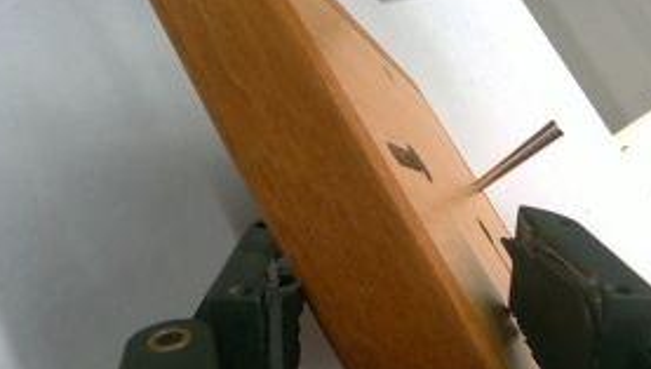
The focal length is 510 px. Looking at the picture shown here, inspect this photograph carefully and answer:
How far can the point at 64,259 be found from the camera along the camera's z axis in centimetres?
13.7

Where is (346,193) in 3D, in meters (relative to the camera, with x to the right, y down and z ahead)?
(0.003, 0.001, 0.072)

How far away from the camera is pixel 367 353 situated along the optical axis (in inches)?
2.72

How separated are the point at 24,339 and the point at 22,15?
0.10 metres

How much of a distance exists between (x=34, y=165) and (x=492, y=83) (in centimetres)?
27.8

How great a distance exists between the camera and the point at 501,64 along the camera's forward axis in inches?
14.37

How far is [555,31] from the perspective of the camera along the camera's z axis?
169.9 cm

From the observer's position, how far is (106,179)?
0.15 meters

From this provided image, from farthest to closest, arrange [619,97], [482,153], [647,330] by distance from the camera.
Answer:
[619,97] > [482,153] > [647,330]

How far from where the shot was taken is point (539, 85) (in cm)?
38.7

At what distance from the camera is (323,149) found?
73 millimetres

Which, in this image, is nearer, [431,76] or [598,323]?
[598,323]

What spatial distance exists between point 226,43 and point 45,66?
112 millimetres

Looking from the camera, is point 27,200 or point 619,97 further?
point 619,97

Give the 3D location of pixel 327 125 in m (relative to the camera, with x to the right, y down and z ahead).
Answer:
(0.000, -0.008, 0.073)

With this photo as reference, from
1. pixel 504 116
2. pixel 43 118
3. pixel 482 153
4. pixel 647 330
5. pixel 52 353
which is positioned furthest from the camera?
pixel 504 116

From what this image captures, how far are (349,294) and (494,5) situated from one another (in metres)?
0.40

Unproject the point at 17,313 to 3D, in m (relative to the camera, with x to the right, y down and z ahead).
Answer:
(-0.073, 0.031, 0.125)

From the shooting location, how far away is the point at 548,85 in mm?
398

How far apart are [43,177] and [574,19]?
1.82 m

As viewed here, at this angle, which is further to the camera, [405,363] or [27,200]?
[27,200]

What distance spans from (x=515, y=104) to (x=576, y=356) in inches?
11.82

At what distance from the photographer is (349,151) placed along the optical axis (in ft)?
0.24
